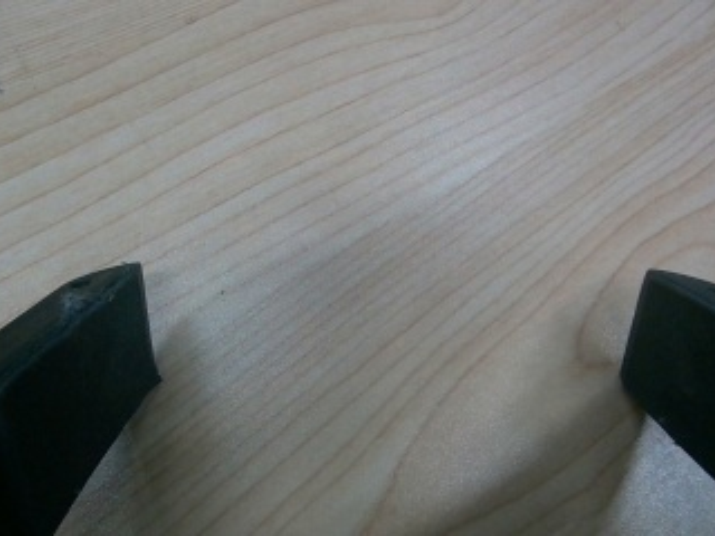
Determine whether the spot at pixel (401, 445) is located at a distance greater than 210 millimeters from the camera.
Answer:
No
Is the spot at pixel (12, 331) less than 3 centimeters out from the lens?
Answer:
No
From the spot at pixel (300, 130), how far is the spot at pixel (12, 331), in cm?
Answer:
It's about 8 centimeters.
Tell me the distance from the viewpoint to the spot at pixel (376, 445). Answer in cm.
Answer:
9 centimeters.
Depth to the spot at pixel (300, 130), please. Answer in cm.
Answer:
Somewhere near 12 centimeters.
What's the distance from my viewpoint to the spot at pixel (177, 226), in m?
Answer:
That's 0.11 meters.
